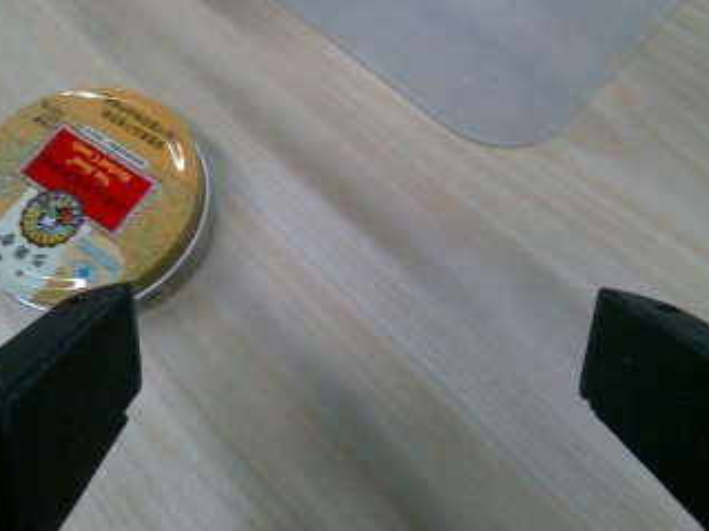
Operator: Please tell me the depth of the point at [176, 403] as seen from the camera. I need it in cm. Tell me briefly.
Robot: Maybe 13.6 cm.
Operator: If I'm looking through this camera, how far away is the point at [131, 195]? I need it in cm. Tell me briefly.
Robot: Maybe 13.0 cm.
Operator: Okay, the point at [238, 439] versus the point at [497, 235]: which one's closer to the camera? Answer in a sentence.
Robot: The nearer one is the point at [238, 439].
